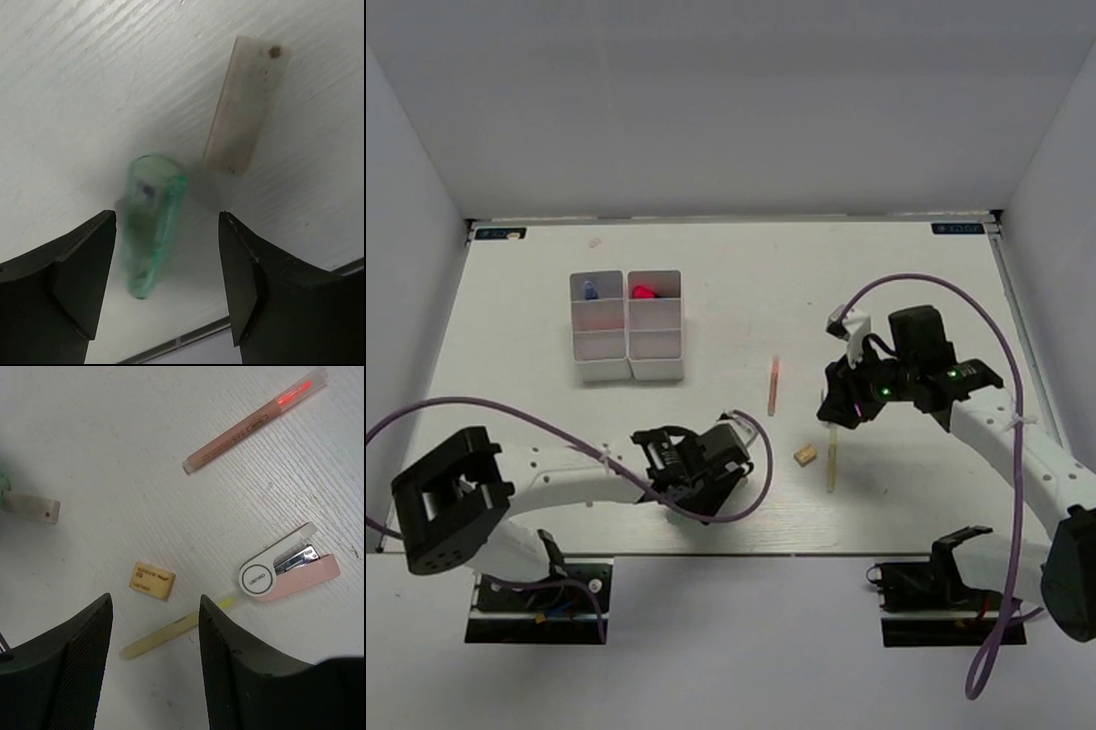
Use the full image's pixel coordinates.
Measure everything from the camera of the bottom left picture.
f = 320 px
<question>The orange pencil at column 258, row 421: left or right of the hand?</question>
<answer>right</answer>
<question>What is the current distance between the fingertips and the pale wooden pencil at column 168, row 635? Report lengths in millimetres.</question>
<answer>120 mm</answer>
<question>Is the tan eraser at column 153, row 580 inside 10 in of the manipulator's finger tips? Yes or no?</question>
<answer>yes</answer>
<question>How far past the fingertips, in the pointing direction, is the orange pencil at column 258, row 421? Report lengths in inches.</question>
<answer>5.9 in</answer>
